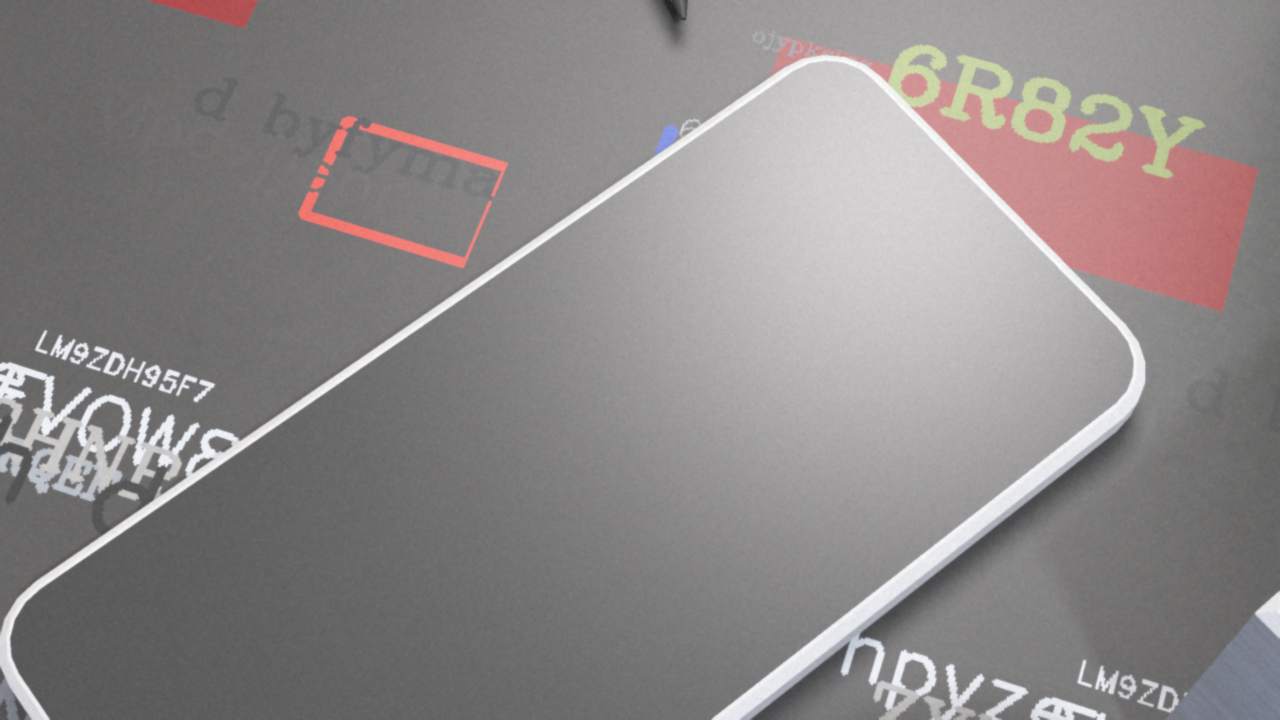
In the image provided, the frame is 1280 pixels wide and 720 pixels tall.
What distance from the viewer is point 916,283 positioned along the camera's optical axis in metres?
0.308

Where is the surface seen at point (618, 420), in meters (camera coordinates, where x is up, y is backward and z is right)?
(-0.009, -0.299, -0.003)

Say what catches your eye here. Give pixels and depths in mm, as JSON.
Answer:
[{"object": "phone", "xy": [620, 452], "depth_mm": 297}]

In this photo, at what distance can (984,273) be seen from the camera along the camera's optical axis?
0.308m

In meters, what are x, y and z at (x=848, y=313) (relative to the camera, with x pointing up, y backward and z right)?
(0.007, -0.306, 0.031)

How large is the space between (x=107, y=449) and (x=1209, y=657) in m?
0.162

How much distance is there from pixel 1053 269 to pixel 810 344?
0.127 feet

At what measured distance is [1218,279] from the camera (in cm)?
31.7

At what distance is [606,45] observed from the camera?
336mm

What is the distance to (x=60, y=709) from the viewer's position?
28.2 centimetres

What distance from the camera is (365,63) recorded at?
33.5cm

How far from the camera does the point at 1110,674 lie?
0.291 metres

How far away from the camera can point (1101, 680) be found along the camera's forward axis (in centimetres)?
29.0

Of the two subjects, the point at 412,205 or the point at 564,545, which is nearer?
the point at 564,545

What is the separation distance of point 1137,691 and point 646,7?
13.4cm

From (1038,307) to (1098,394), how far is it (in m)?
0.016

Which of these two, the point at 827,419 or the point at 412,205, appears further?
the point at 412,205
